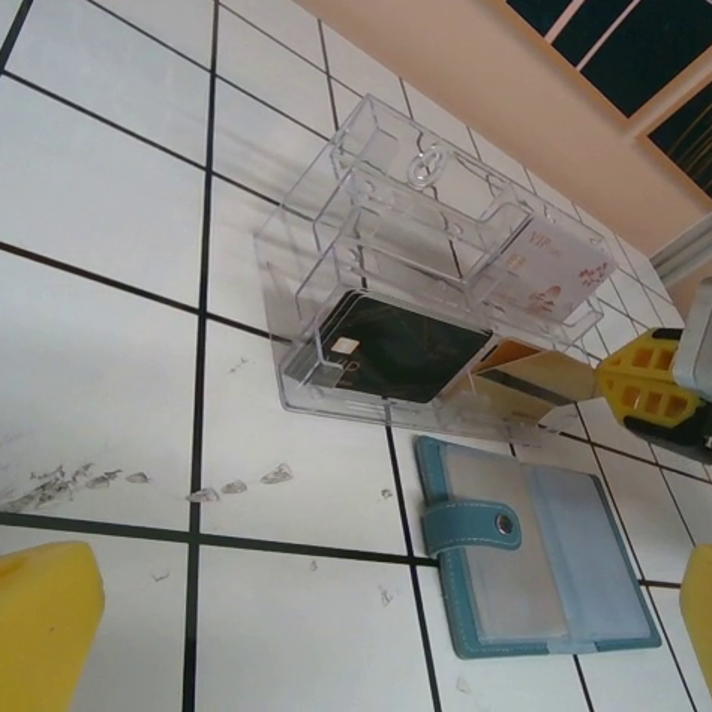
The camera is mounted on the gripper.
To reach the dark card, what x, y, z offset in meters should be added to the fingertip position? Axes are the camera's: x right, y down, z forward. (0.000, -0.035, 0.183)
